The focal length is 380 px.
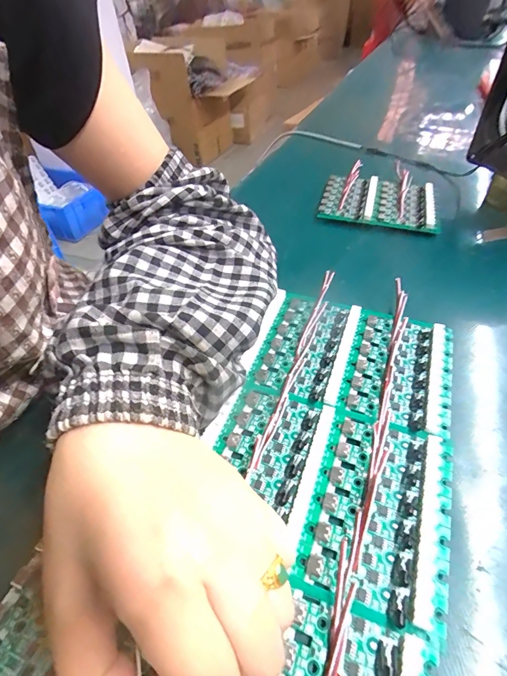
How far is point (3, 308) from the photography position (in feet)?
0.694

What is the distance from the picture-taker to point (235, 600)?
0.135 meters

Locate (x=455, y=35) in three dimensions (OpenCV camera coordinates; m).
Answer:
(0.598, -0.894, 1.131)

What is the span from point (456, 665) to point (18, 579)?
0.657ft

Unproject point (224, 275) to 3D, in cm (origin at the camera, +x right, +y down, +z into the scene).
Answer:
(-1.9, -4.2, 25.7)

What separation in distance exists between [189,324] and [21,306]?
0.103 metres

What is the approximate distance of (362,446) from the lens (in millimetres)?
228

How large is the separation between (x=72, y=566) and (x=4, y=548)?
8.5 centimetres

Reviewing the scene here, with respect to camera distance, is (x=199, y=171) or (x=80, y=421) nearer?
(x=80, y=421)

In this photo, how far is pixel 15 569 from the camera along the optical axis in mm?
188

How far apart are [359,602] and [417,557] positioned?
3.5cm

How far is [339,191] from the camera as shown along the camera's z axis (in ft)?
1.454

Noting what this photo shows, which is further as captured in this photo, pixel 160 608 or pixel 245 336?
pixel 245 336

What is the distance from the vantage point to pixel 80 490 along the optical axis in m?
0.145

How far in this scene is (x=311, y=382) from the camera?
0.861ft

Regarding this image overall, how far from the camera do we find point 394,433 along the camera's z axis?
0.232 m

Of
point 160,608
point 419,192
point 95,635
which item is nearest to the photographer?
point 160,608

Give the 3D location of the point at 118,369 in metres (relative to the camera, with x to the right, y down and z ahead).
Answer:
(-0.064, 0.015, 0.183)

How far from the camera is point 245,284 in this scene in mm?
251

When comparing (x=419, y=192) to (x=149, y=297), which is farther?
(x=419, y=192)

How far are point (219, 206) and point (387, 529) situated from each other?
9.40 inches

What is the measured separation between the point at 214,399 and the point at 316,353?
97 mm

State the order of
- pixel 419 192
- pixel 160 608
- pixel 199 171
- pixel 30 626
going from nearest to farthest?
pixel 160 608
pixel 30 626
pixel 199 171
pixel 419 192
